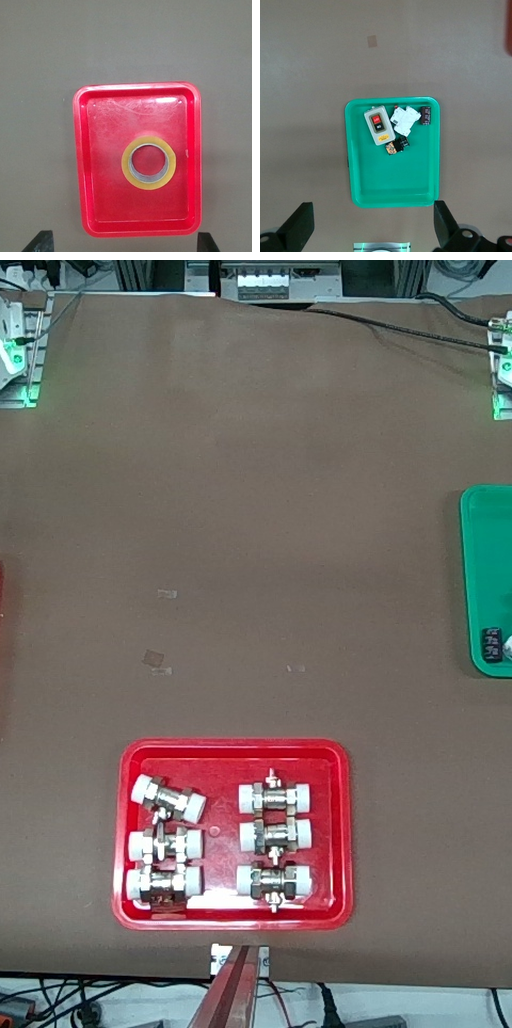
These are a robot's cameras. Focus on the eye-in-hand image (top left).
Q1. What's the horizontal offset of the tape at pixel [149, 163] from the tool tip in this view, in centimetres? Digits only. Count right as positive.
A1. 2.7

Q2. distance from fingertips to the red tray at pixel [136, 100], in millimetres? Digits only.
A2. 407

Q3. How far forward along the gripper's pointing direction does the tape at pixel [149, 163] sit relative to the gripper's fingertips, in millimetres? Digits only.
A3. 390

